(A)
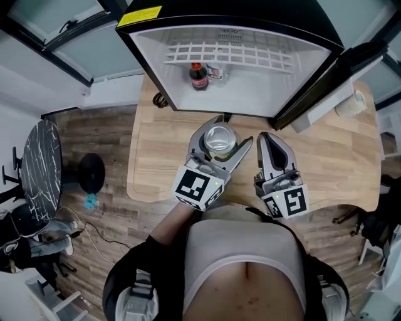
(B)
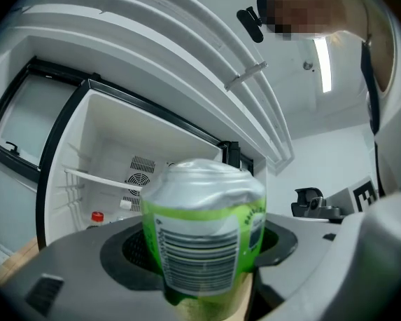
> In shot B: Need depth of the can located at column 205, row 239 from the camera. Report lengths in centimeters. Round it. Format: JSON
{"result_cm": 5}
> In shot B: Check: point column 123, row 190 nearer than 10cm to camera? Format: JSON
{"result": false}
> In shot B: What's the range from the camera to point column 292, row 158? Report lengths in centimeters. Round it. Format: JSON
{"result_cm": 210}
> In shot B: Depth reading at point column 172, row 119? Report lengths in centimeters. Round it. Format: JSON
{"result_cm": 23}
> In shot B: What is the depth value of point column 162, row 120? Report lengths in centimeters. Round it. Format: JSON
{"result_cm": 22}
